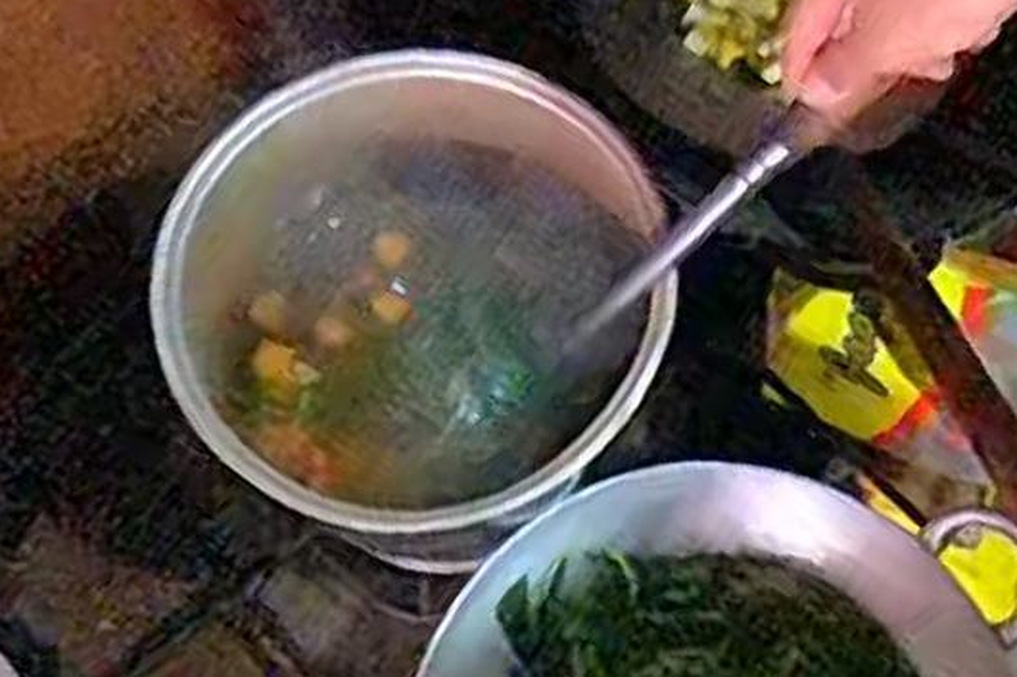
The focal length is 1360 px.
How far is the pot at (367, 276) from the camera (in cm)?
65.6
